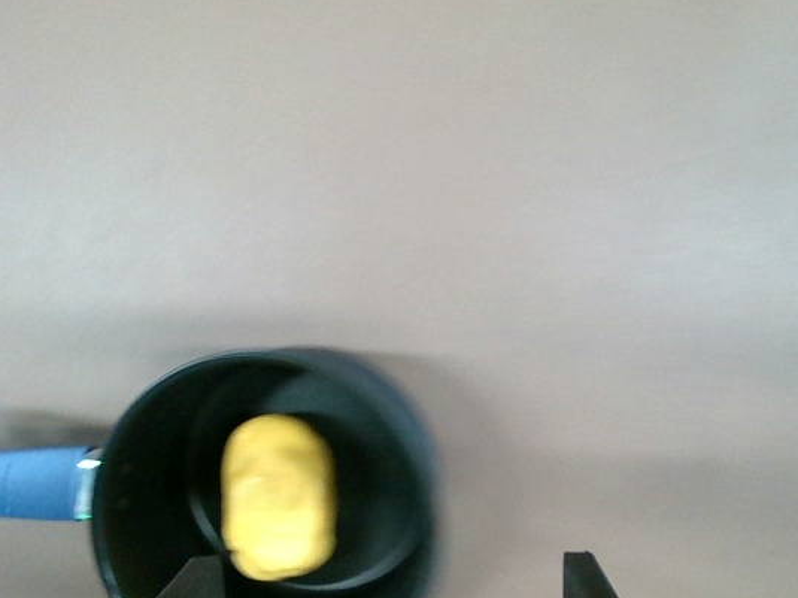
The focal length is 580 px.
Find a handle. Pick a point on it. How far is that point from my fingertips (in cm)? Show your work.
Where the fingertips would meet: pixel (393, 562), depth ≈ 16.4 cm
Handle: pixel (45, 483), depth ≈ 27.2 cm
Forward = object depth - fingertip depth = 27.2 - 16.4 = 10.8 cm
Right of the fingertips ≈ -17.3 cm
Down from the fingertips ≈ 0.3 cm
Distance = sqrt(forward^2 + right^2 + down^2) = sqrt(10.8^2 + (-17.3)^2 + 0.3^2) = 20.4 cm
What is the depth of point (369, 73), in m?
0.323
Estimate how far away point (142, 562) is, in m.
0.291
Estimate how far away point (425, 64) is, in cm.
32.0
